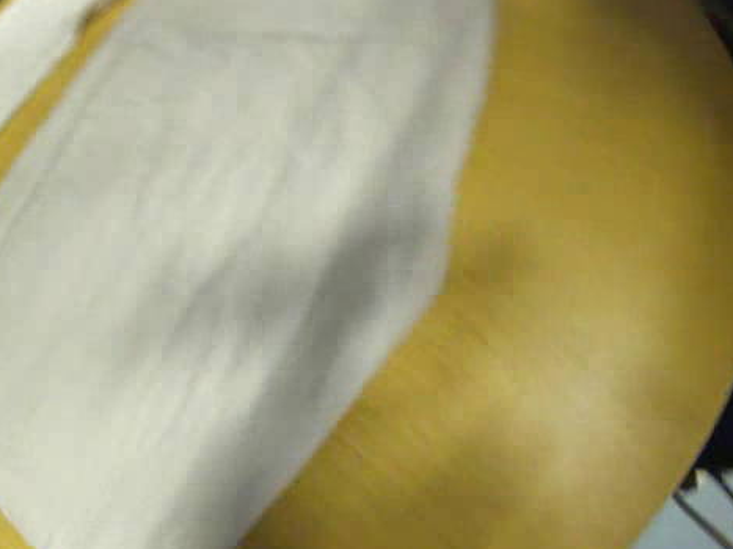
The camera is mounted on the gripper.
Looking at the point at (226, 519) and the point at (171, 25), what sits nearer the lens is the point at (226, 519).
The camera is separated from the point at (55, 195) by 23.6 cm.
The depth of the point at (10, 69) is 31.3 cm.
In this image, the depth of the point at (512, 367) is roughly 16.1 cm.
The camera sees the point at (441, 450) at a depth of 15.2 cm.
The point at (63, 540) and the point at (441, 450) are 16.0 cm apart.
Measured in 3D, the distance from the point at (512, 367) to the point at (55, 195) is 24.2 cm.
